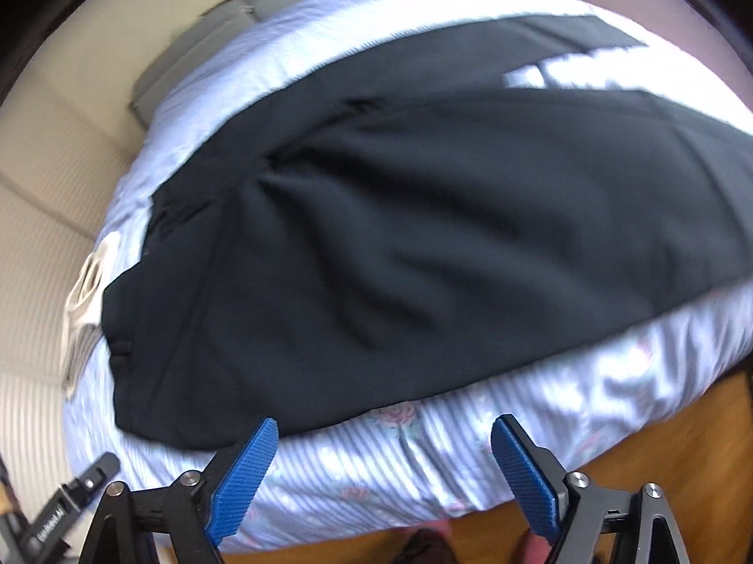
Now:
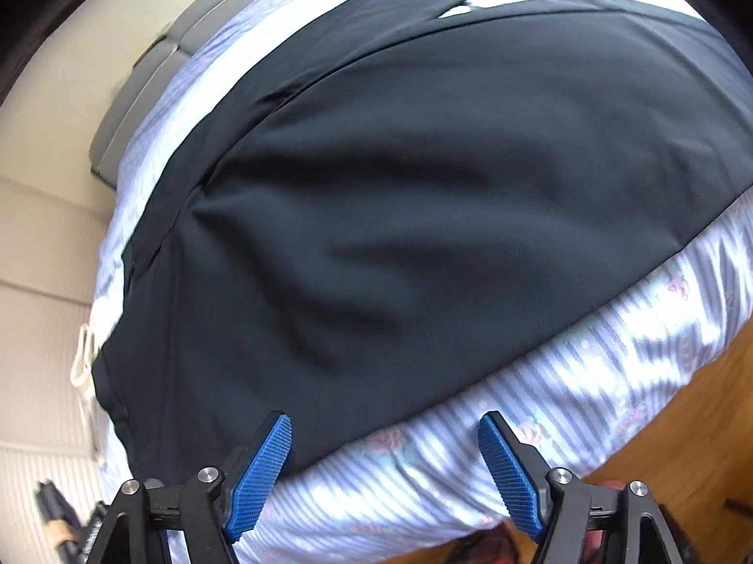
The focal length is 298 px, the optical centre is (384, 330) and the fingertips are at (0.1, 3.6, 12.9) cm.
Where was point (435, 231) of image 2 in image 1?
[476, 262]
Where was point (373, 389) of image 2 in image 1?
[403, 370]
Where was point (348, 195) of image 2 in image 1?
[412, 214]
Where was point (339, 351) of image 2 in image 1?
[381, 334]
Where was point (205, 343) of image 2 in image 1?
[242, 302]
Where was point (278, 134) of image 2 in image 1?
[363, 141]
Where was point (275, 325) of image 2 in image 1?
[323, 301]
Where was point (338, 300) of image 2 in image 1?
[388, 295]
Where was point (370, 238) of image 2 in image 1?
[424, 254]
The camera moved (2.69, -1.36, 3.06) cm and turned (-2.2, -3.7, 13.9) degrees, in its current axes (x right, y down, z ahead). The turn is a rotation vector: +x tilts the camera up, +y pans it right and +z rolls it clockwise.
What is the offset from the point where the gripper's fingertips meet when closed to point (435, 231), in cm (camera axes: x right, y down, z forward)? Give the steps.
Same point in image 1: (476, 262)
Lens distortion: small
Corrected for the turn = (476, 262) rotated by (2.2, 3.7, -13.9) degrees = (477, 225)
Parallax in x = 477 - 435 = 42 px
Pixels from centre = 477 - 384 = 93 px
Depth = (focal length × move right - pixels from centre × move ahead) / parallax = (298 × 2.69 - 93 × 3.06) / 42 = (801.62 - 284.58) / 42 = 517.04 / 42 = 12.3 cm
Right of the camera ≈ 2.2 cm
Down from the camera ≈ -4.3 cm
From the fingertips = (right, down, depth) - fingertips = (2.2, -4.3, 12.3) - (0.1, 3.6, 12.9) = (2.1, -7.9, -0.6) cm
If I closed now, would that point be between the fingertips? no
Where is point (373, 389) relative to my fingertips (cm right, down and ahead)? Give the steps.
Same point in image 1: (403, 370)
Lens distortion: small
Corrected for the turn = (403, 370) rotated by (2.2, 3.7, -13.9) degrees = (430, 351)
Parallax in x = 430 - 373 = 57 px
Pixels from centre = 430 - 384 = 46 px
Depth = (focal length × move right - pixels from centre × move ahead) / parallax = (298 × 2.69 - 46 × 3.06) / 57 = (801.62 - 140.76) / 57 = 660.86 / 57 = 11.6 cm
Right of the camera = (x - centre x) × depth / focal length = (373 - 384) × 11.6 / 298 = -0.4 cm
Down from the camera = (y - centre y) × depth / focal length = (389 - 330) × 11.6 / 298 = 2.3 cm
From the fingertips = (right, down, depth) - fingertips = (-0.4, 2.3, 11.6) - (0.1, 3.6, 12.9) = (-0.5, -1.3, -1.3) cm
If I closed now, would that point be between the fingertips? maybe
